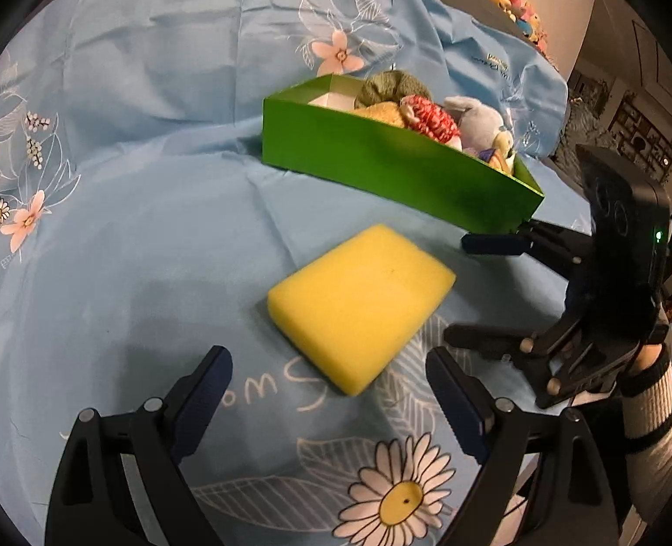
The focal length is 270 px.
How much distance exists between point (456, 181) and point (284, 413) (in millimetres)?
220

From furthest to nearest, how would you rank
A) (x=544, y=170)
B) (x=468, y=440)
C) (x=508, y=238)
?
(x=544, y=170)
(x=508, y=238)
(x=468, y=440)

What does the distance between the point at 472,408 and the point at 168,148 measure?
0.374 m

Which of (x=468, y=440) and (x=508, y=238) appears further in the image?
(x=508, y=238)

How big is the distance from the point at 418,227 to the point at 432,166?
0.185ft

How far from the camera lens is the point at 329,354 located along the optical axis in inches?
4.50

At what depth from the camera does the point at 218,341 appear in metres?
0.137

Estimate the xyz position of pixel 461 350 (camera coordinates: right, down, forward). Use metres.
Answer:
(0.083, 0.051, 0.157)

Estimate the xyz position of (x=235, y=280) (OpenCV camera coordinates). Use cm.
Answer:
(-6.5, 0.5, 16.5)

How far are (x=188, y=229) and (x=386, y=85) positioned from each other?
27.2cm

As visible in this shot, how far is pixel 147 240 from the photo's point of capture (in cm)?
17.3

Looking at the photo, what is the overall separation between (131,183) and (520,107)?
35.54 inches

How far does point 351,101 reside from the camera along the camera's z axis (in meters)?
0.352

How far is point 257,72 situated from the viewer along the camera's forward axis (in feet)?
0.909

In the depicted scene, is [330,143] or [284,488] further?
[330,143]

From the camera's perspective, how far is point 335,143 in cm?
21.8

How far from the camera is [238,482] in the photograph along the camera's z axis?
91mm

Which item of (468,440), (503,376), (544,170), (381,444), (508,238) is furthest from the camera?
(544,170)

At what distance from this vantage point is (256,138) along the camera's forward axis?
0.894 ft

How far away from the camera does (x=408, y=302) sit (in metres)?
0.135

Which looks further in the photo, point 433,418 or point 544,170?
point 544,170

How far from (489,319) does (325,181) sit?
0.630ft

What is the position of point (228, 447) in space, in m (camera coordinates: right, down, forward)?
(-0.052, 0.084, 0.102)
